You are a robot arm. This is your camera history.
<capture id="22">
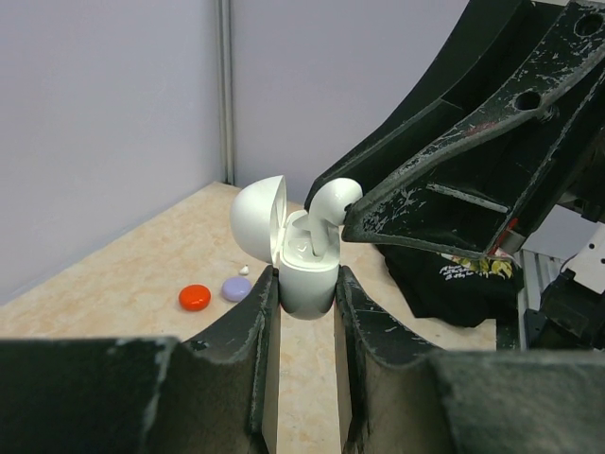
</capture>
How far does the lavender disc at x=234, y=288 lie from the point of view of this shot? 59.9 cm.
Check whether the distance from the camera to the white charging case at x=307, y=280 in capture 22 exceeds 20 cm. No.
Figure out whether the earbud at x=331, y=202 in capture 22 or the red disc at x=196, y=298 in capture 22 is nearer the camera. The earbud.
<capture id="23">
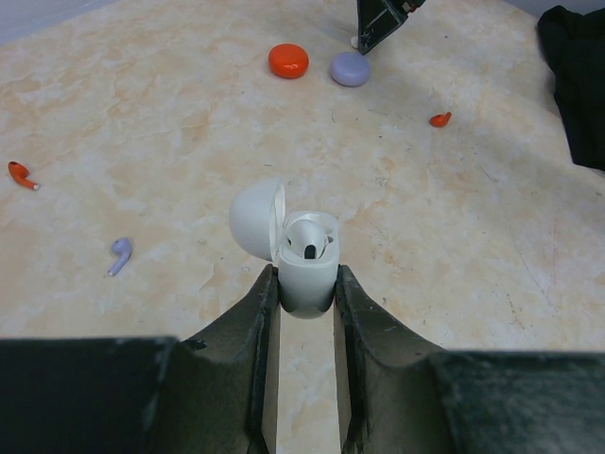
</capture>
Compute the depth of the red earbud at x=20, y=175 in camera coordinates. 33.4 cm.
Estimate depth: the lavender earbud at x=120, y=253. 30.8 cm.
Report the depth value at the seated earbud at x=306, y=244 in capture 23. 11.7 cm.
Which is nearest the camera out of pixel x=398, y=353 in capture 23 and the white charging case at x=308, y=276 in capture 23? Pixel x=398, y=353 in capture 23.
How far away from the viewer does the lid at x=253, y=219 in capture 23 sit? 11.9 cm.
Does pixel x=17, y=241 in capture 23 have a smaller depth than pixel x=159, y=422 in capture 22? No.
